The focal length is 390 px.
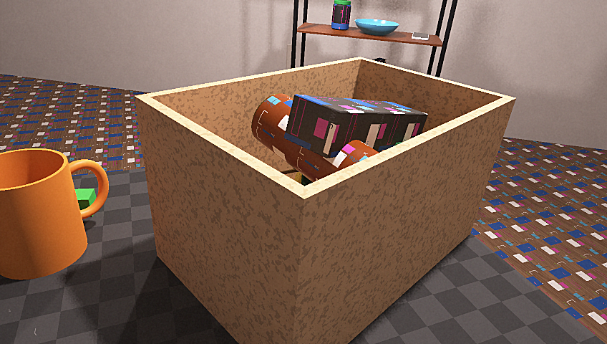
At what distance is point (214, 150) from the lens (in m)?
0.256

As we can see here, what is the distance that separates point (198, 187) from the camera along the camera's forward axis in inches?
11.35

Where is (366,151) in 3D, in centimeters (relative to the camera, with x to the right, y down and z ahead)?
(5.0, -1.6, 31.5)

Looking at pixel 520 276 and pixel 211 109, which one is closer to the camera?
pixel 211 109

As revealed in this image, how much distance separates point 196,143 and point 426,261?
0.259 meters

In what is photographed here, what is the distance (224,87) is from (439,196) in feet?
0.729

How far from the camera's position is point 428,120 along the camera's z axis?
0.462m

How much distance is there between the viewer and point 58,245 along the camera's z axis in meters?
0.368

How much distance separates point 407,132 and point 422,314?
179 mm

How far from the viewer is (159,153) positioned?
0.322 m

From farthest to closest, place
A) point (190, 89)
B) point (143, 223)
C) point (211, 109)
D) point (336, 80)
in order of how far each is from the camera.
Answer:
point (336, 80) → point (143, 223) → point (211, 109) → point (190, 89)

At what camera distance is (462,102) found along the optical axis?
42.6cm

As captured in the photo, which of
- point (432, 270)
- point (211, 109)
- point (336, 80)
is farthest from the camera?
point (336, 80)

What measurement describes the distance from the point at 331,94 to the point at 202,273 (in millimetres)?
269

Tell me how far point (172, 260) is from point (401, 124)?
259 millimetres

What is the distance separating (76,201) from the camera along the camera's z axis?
0.388 metres

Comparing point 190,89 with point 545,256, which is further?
point 545,256

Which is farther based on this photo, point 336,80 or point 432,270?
point 336,80

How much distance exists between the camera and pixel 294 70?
431 millimetres

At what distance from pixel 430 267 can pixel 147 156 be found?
30.1 centimetres

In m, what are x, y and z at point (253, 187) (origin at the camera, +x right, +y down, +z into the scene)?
(-0.030, 0.009, 0.235)

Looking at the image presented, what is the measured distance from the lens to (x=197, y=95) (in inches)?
14.00

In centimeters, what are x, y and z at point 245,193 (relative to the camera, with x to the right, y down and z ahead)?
(-3.6, 1.4, 24.4)
